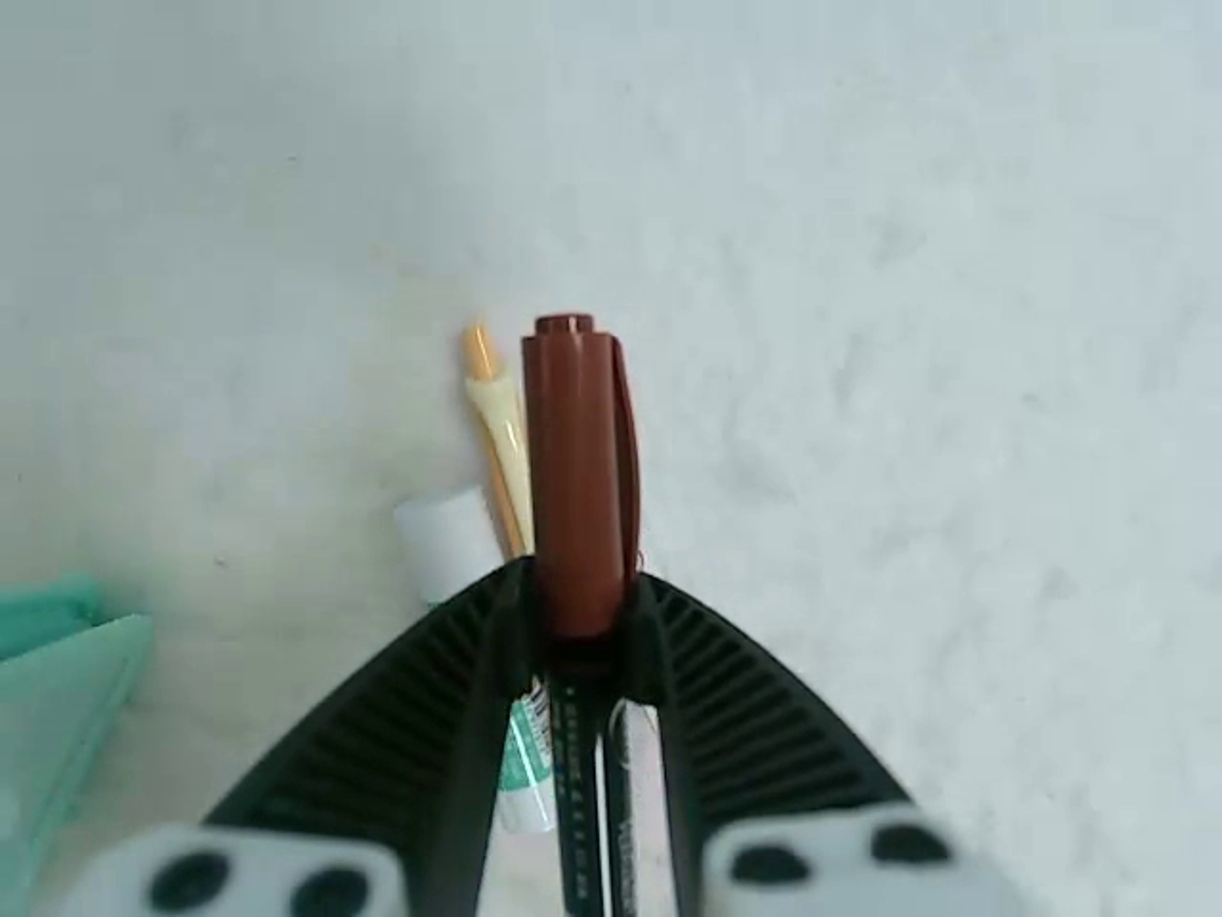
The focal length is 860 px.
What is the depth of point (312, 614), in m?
0.209
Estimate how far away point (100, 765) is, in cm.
21.9
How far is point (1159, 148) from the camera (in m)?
0.182
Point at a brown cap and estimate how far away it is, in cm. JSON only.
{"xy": [579, 411], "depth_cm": 12.5}
